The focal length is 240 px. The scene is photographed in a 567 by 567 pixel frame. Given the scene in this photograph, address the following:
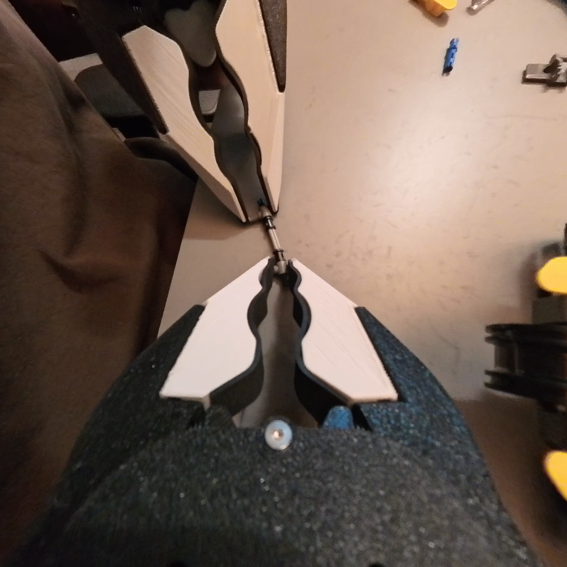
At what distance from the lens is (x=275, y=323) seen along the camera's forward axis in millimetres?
150

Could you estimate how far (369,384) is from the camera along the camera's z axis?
0.219 feet

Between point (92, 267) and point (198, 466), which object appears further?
point (92, 267)

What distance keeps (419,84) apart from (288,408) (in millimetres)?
238

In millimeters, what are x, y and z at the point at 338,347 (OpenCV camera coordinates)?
(18, 21, 78)

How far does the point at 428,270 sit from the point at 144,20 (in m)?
0.19

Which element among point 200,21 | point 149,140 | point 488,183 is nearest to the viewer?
point 200,21

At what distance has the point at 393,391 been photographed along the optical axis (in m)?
0.07

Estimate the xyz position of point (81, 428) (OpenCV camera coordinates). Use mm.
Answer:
(-123, 88, 145)

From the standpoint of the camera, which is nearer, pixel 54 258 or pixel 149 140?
pixel 54 258

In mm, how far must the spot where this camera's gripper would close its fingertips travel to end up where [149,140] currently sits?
256

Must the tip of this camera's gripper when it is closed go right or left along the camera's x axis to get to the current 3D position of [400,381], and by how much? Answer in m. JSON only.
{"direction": "right", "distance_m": 0.033}

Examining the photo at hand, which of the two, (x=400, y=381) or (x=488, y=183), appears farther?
(x=488, y=183)

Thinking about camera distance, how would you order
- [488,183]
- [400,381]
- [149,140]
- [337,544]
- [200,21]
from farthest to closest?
[149,140]
[488,183]
[200,21]
[400,381]
[337,544]

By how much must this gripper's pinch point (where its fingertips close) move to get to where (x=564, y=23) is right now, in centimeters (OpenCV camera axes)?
(19.2, -16.4, 1.0)

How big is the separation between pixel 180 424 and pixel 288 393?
92 millimetres

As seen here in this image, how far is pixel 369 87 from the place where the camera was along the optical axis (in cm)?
17.7

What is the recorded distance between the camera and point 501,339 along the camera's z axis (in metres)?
0.07

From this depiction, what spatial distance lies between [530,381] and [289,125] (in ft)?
0.65

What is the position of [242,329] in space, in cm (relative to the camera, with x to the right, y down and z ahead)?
(-1.5, 1.6, 8.4)

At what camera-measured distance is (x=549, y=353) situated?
0.07 metres

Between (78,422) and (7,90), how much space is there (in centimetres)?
18.9

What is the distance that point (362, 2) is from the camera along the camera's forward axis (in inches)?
7.72

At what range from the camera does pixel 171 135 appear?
130 millimetres

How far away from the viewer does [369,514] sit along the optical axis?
0.135 ft

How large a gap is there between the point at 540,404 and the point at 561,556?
0.11 metres

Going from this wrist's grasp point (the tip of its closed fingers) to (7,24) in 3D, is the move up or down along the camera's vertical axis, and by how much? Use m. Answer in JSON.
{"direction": "up", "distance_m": 0.138}
